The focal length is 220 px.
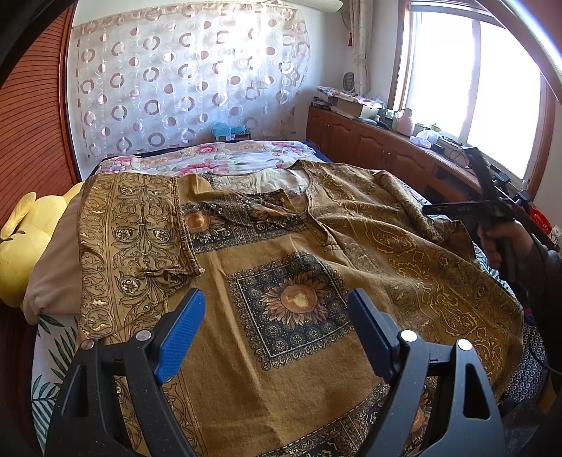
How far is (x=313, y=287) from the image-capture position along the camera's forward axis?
198mm

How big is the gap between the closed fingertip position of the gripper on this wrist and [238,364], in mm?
64

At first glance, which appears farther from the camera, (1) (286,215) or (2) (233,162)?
(2) (233,162)

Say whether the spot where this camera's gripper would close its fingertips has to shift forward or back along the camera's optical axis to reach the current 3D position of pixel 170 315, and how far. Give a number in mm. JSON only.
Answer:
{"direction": "back", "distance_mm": 48}

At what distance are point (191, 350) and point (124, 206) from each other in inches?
6.92

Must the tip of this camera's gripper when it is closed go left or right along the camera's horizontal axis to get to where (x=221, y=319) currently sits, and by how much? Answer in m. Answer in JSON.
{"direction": "left", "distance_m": 0.044}

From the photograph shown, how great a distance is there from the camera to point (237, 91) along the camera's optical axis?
5.366ft

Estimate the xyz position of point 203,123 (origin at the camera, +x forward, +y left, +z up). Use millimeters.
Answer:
(1705, 654, 1025)

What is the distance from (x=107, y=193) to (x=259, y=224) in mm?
197

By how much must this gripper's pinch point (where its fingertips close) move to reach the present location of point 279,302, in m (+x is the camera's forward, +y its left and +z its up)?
(0.054, -0.004, -0.023)

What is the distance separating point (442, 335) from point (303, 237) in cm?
19.5

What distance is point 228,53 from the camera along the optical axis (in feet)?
4.441

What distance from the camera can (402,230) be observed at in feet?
0.824

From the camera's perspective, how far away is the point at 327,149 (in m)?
1.914

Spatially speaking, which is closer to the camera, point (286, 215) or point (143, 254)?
point (143, 254)

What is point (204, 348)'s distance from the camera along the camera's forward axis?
5.69 inches

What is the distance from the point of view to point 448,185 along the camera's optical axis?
0.980 m

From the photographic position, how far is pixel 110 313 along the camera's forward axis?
127mm

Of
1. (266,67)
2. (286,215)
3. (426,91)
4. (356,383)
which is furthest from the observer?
(266,67)

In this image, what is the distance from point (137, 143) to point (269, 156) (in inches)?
50.99

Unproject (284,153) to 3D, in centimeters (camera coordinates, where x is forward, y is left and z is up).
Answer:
(127.4, -5.4, 51.2)

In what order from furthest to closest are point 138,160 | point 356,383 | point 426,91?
point 426,91, point 138,160, point 356,383

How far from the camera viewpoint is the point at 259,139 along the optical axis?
1.989 meters

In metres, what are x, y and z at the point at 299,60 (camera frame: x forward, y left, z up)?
(1.594, -0.229, 1.708)

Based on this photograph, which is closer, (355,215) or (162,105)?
(355,215)

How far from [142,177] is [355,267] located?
0.298 m

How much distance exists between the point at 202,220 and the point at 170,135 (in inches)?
72.99
